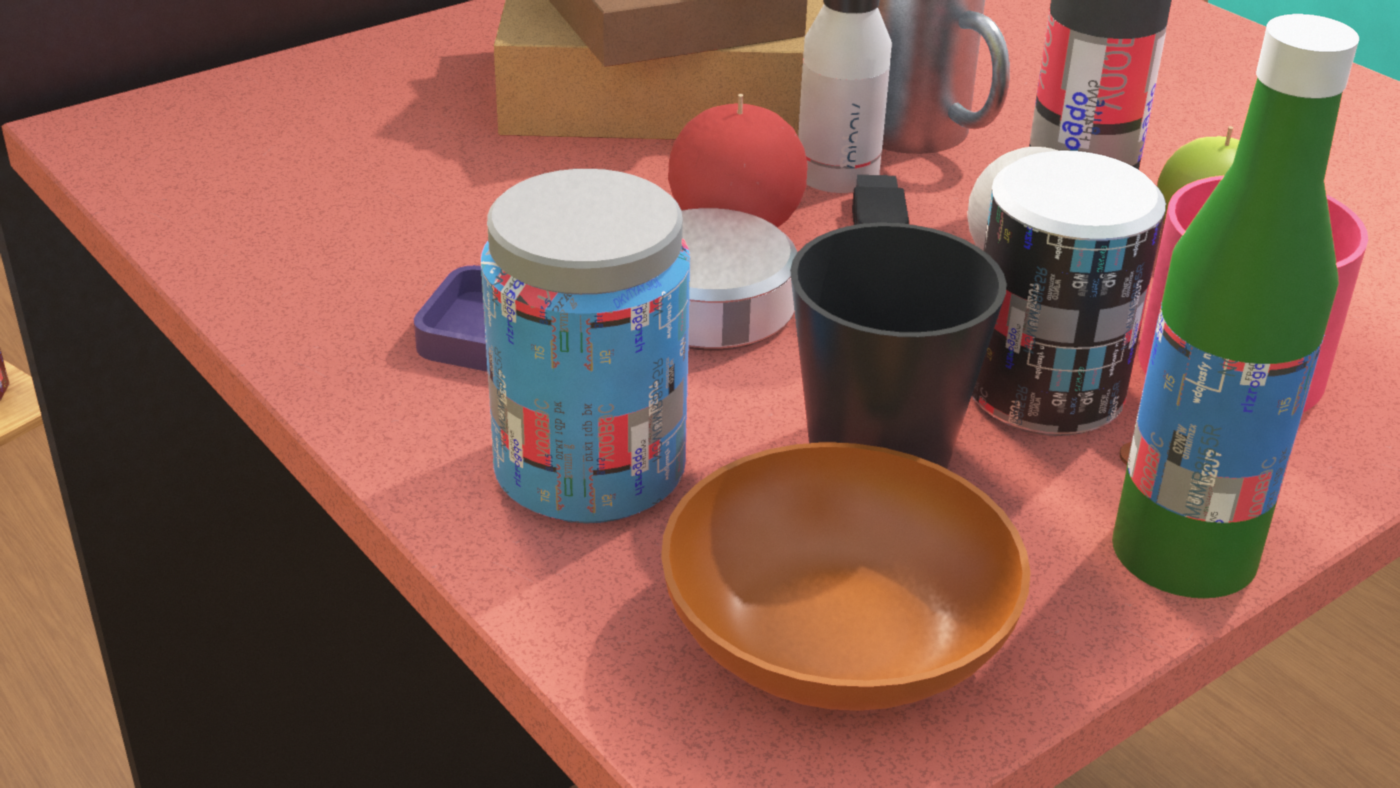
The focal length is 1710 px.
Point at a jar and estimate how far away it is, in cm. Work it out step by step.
Pixel: (587, 343)
Edges: (585, 169), (585, 522)
Size in pixels = 522 - 169 = 353 px
Physical size: about 14.5 cm
Distance = focal length * physical size / size in pixels = 1710 * 14.5 / 353 = 70.2 cm
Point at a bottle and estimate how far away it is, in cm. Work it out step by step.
Pixel: (1239, 331)
Edges: (1165, 591), (1324, 18)
Size in pixels = sqrt((1324 - 1165)^2 + (591 - 18)^2) = 595 px
Physical size: about 23.4 cm
Distance = focal length * physical size / size in pixels = 1710 * 23.4 / 595 = 67.3 cm
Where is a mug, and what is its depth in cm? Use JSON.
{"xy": [939, 73], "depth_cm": 96.9}
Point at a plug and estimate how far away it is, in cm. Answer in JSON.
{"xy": [879, 200], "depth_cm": 91.8}
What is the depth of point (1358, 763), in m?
1.756
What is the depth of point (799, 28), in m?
0.983
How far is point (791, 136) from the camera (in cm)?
88.6
